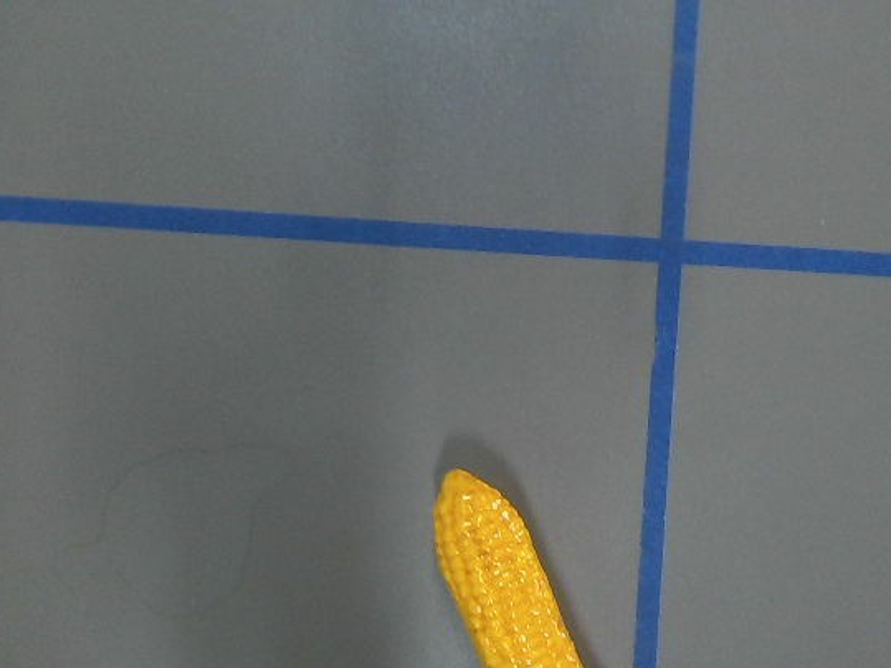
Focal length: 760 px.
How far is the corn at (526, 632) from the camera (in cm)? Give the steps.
Actual size ~ 3.6 cm
Edges: (477, 654), (562, 617)
Apparent size = sqrt((562 - 477)**2 + (654 - 617)**2) = 93 px
Depth = focal length * actual size / apparent size = 760 * 3.6 / 93 = 29.4 cm
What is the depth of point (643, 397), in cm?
32.2
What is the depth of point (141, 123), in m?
0.304
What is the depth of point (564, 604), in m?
0.326
